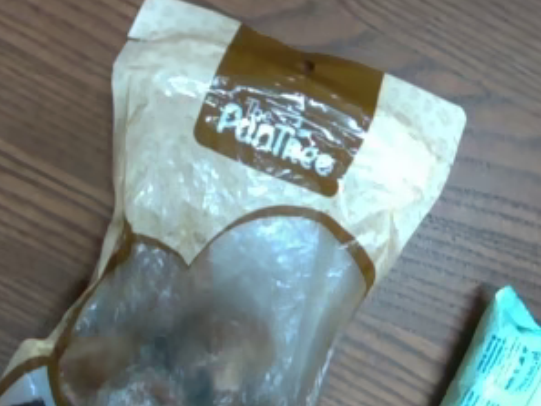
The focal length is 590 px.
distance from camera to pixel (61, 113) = 26.9 centimetres
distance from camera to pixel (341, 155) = 25.8 centimetres
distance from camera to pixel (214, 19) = 26.9 centimetres
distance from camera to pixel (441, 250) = 27.8 centimetres
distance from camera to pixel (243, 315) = 24.3 centimetres
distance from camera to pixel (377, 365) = 27.4 centimetres
